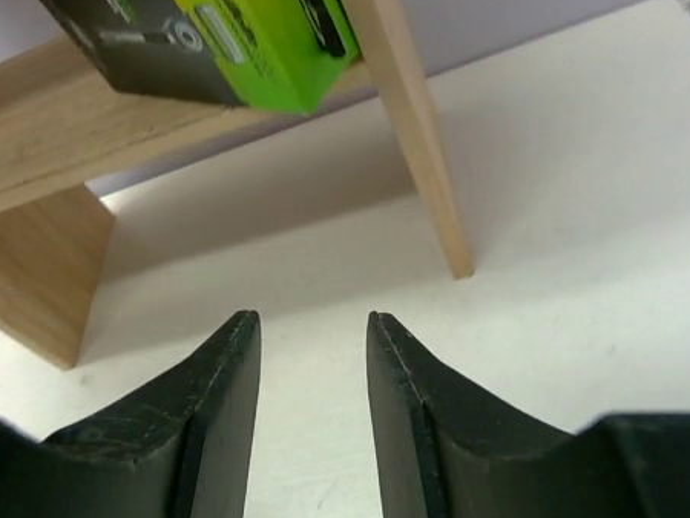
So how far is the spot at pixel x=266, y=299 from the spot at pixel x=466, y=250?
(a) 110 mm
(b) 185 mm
(b)
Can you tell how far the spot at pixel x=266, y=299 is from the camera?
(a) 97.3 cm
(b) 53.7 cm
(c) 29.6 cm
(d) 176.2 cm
(b)
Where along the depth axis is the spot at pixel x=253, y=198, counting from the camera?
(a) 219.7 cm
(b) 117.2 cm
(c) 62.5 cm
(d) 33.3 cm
(c)
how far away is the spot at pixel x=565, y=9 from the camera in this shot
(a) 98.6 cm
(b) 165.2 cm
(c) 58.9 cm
(c)
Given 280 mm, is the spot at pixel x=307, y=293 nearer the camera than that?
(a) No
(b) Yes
(a)
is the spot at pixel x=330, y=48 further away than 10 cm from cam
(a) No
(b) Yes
(b)
